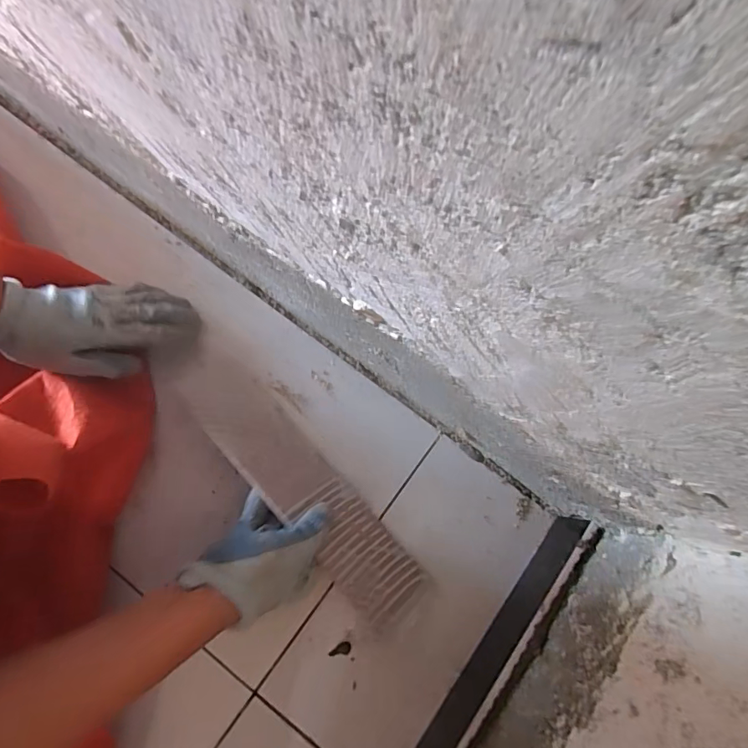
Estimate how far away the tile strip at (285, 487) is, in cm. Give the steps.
Endpoints: (188, 351), (409, 609)
Real span: about 35.6 cm
Apparent span = sqrt((409 - 188)^2 + (609 - 351)^2) = 340 px
Focal length: about 470 px
Depth = focal length * real span / apparent span = 470 * 35.6 / 340 = 49.2 cm
